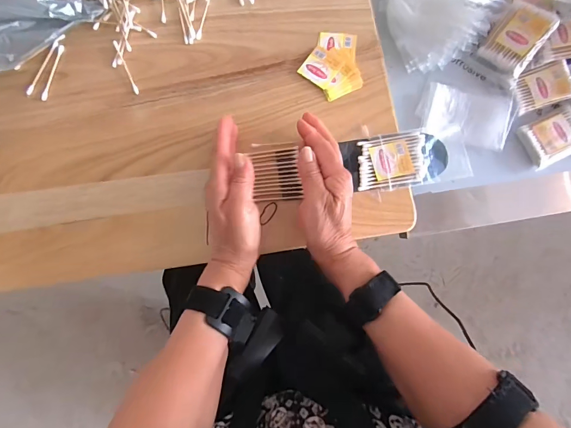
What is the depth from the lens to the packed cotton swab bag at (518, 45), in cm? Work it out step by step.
Edge pixels: (543, 9), (497, 70)
Physical span across the line of sight ≈ 9.8 cm
Apparent span = √((543 − 497)² + (70 − 9)²) = 76 px
Focal length ≈ 350 px
Distance = focal length × physical span ÷ apparent span = 350 × 9.8 ÷ 76 = 45.1 cm
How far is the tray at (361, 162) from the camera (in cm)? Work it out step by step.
Edge pixels: (255, 176), (447, 157)
Physical span across the line of sight ≈ 22.1 cm
Apparent span = √((447 − 255)² + (176 − 157)²) = 193 px
Distance = focal length × physical span ÷ apparent span = 350 × 22.1 ÷ 193 = 40.1 cm
